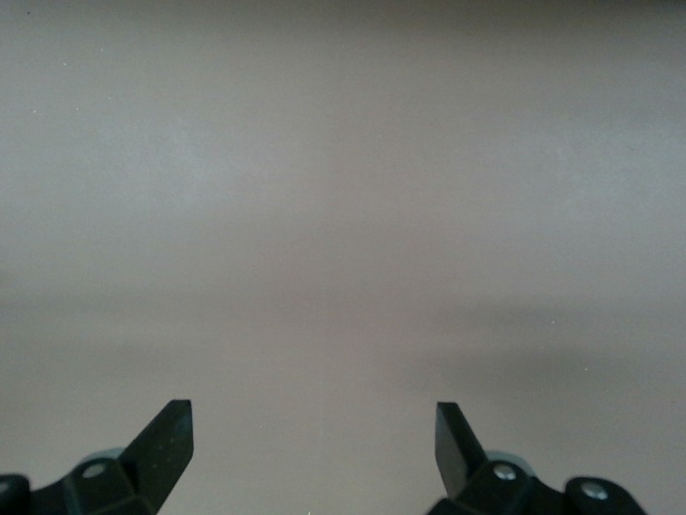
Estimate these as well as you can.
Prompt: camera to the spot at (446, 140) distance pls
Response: ~20.5 inches

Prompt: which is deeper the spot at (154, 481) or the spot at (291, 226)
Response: the spot at (291, 226)

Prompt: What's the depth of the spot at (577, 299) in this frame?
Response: ~21.2 inches

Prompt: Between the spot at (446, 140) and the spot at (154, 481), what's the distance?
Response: ~19.3 inches

